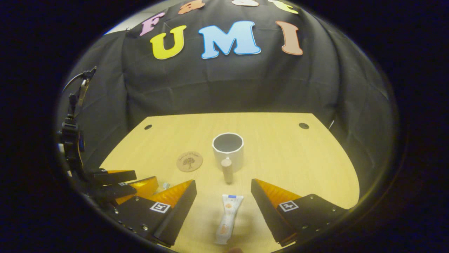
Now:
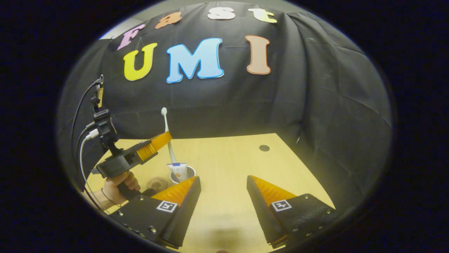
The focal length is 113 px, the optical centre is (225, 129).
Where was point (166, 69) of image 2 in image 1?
[200, 46]
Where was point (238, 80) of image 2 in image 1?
[274, 57]
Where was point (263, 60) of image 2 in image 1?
[295, 43]
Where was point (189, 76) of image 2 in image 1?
[226, 52]
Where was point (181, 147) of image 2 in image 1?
[217, 122]
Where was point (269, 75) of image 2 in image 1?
[302, 56]
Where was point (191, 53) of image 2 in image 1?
[225, 33]
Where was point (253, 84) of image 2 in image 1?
[288, 63]
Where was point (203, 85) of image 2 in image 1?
[241, 61]
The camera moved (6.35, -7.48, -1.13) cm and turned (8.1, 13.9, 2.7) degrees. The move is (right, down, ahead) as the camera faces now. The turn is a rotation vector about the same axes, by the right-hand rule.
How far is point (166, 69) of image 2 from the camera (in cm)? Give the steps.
Match in image 1: (200, 46)
Lens distortion: too large to triangulate
Depth ≈ 55.2 cm
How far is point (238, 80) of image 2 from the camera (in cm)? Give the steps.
Match in image 1: (274, 57)
Lens distortion: too large to triangulate
Depth ≈ 59.8 cm
